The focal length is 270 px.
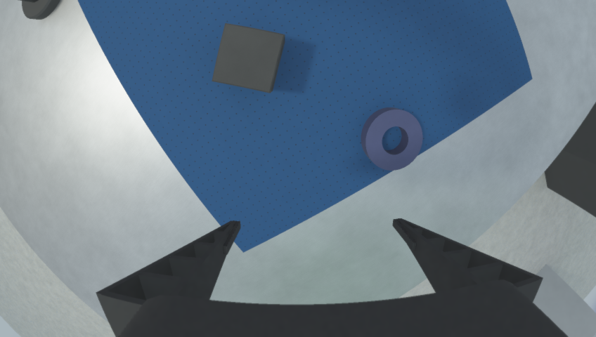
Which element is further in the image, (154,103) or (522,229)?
(522,229)

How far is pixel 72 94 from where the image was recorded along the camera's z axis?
255 mm

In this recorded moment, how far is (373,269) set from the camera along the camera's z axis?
0.362 meters

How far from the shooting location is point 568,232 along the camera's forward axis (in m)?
1.298

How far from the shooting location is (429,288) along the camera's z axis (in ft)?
4.240

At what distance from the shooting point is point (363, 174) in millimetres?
310

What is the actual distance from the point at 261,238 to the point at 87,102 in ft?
0.956

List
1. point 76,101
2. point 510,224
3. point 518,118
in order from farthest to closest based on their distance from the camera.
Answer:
point 510,224
point 518,118
point 76,101

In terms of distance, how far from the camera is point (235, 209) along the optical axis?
1.043 feet

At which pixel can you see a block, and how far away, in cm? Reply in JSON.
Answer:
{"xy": [249, 57], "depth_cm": 21.2}

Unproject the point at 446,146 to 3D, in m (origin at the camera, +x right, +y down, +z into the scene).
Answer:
(0.189, -0.028, 0.303)

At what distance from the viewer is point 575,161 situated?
77.8 centimetres

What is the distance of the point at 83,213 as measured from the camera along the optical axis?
12.29 inches

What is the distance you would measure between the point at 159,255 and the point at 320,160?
267 millimetres

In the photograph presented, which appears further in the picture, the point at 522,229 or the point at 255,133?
the point at 522,229

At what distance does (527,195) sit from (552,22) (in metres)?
1.331

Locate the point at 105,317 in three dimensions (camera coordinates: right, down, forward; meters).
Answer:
(-0.402, 0.311, 0.395)

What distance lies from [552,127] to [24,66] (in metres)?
0.845
